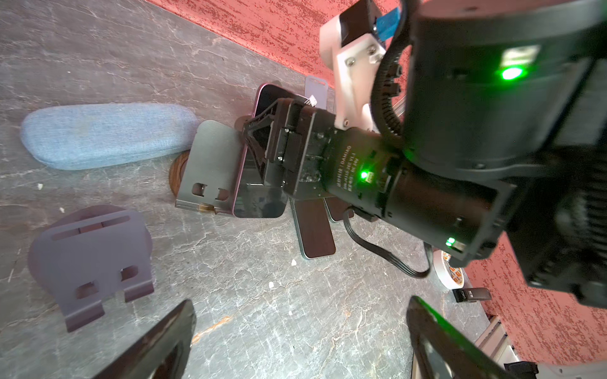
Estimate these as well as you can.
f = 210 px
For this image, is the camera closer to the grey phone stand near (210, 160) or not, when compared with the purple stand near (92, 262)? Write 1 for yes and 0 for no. 0
